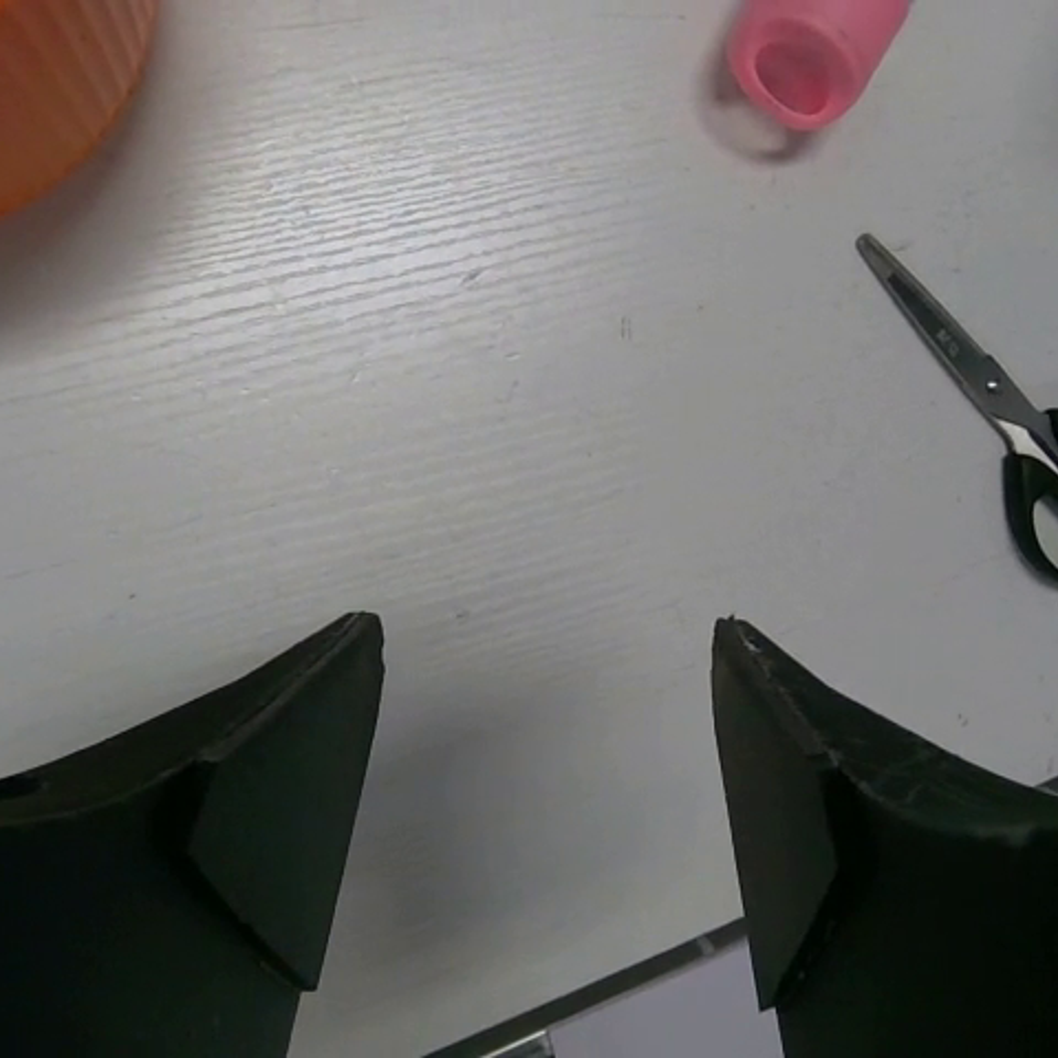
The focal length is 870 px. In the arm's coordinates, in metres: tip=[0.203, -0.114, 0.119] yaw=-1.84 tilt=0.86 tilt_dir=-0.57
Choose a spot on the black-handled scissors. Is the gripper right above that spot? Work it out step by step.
Black-handled scissors: pixel (1048, 468)
Where the gripper would land: (435, 568)
Offset right in the image ≈ 0.218 m
Offset up in the image ≈ 0.031 m
Image right, in the arm's axes = (cos(yaw), sin(yaw)) = (cos(-1.84), sin(-1.84)) = (-0.266, -0.964)
Image up, in the arm's axes = (-sin(yaw), cos(yaw)) = (0.964, -0.266)
Move = offset right * image right + offset up * image up = 0.218 * (-0.266, -0.964) + 0.031 * (0.964, -0.266) = (-0.028, -0.218) m
New position = tip + move = (0.203, -0.114) + (-0.028, -0.218) = (0.175, -0.332) m
Length of the move = sqrt((-0.028)^2 + (-0.218)^2) = 0.220 m
Lined up (within 0.02 m)? 0.220 >= 0.02, so no
